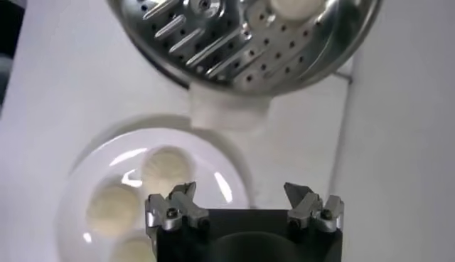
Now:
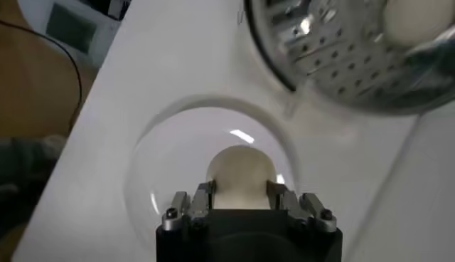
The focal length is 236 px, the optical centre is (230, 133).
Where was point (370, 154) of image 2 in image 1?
[314, 135]
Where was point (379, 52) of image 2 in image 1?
[276, 32]
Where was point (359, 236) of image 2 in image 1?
hidden
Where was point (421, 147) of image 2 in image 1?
[359, 115]
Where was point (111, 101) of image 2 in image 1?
[18, 155]
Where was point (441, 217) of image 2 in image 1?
[397, 177]
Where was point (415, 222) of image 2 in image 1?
[376, 189]
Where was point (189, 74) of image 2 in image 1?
[102, 103]
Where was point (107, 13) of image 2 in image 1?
hidden
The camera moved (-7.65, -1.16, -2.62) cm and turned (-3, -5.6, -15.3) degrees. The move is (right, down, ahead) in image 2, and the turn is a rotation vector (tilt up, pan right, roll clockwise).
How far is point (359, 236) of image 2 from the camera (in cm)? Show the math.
Match in image 1: hidden, so can't triangulate
Depth by eye ≈ 48.3 cm
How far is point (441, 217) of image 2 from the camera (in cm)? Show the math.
Match in image 1: (397, 177)
Lens distortion: small
Corrected for the turn = (397, 177) rotated by (3, 5.6, 15.3) degrees = (414, 215)
Parallax in x = 414 − 441 = -27 px
Pixels from centre = 414 − 230 = 184 px
Depth = (focal length × move right − pixels from centre × move ahead) ÷ parallax = (236 × (-7.65) − 184 × (-2.62)) ÷ (-27) = (-1805.4 − (-482.08)) ÷ (-27) = -1323.32 ÷ (-27) = 49.0 cm
